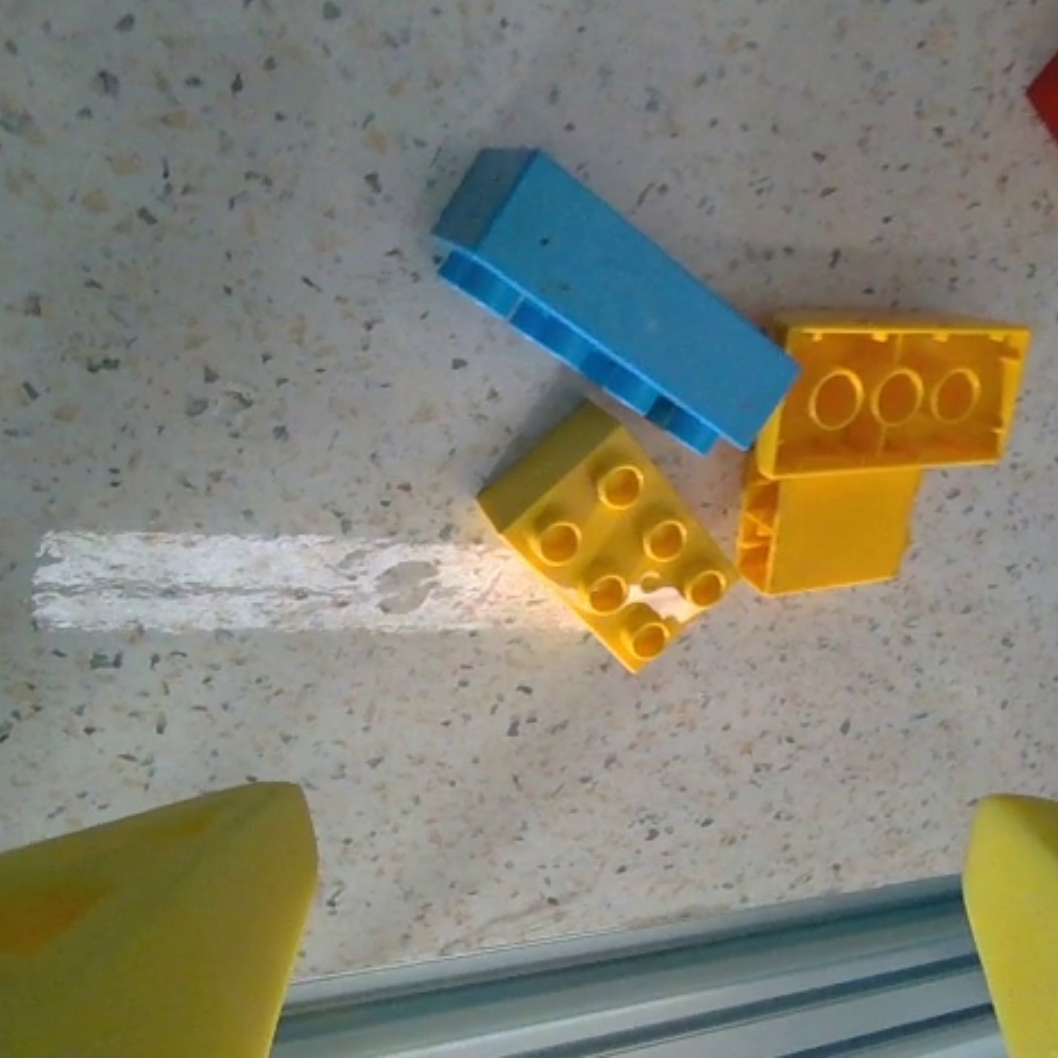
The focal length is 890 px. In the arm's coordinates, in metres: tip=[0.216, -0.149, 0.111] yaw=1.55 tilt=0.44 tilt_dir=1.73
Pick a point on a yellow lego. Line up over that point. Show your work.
Yellow lego: at (608, 540)
Where the gripper would land: (427, 507)
Error right in the image ≈ 0.031 m
Error up in the image ≈ -0.005 m
Image right, in the arm's axes = (cos(yaw), sin(yaw)) = (cos(1.55), sin(1.55)) = (0.021, 1.000)
Image up, in the arm's axes = (-sin(yaw), cos(yaw)) = (-1.000, 0.021)
Move = error right · image right + error up · image up = 0.031 · (0.021, 1.000) + (-0.005) · (-1.000, 0.021) = (0.006, 0.031) m
New position = tip + move = (0.216, -0.149) + (0.006, 0.031) = (0.222, -0.118) m
Length of the move = √(0.006² + 0.031²) = 0.032 m
Lined up before moving (within 0.02 m)? 0.032 ≥ 0.02, so no
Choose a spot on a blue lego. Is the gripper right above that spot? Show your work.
Blue lego: at (615, 300)
Where the gripper would land: (427, 507)
Error right in the image ≈ 0.028 m
Error up in the image ≈ 0.044 m
Image right, in the arm's axes = (cos(yaw), sin(yaw)) = (cos(1.55), sin(1.55)) = (0.021, 1.000)
Image up, in the arm's axes = (-sin(yaw), cos(yaw)) = (-1.000, 0.021)
Move = error right · image right + error up · image up = 0.028 · (0.021, 1.000) + 0.044 · (-1.000, 0.021) = (-0.043, 0.029) m
New position = tip + move = (0.216, -0.149) + (-0.043, 0.029) = (0.173, -0.120) m
Length of the move = √((-0.043)² + 0.029²) = 0.052 m
Lined up (within 0.02 m)? 0.052 ≥ 0.02, so no
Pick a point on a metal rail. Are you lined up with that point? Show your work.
Metal rail: at (807, 977)
Where the gripper would land: (427, 507)
Error right in the image ≈ 0.110 m
Error up in the image ≈ -0.190 m
Image right, in the arm's axes = (cos(yaw), sin(yaw)) = (cos(1.55), sin(1.55)) = (0.021, 1.000)
Image up, in the arm's axes = (-sin(yaw), cos(yaw)) = (-1.000, 0.021)
Move = error right · image right + error up · image up = 0.110 · (0.021, 1.000) + (-0.190) · (-1.000, 0.021) = (0.192, 0.106) m
New position = tip + move = (0.216, -0.149) + (0.192, 0.106) = (0.408, -0.043) m
Length of the move = √(0.192² + 0.106²) = 0.219 m
Lined up (within 0.02 m)? 0.219 ≥ 0.02, so no
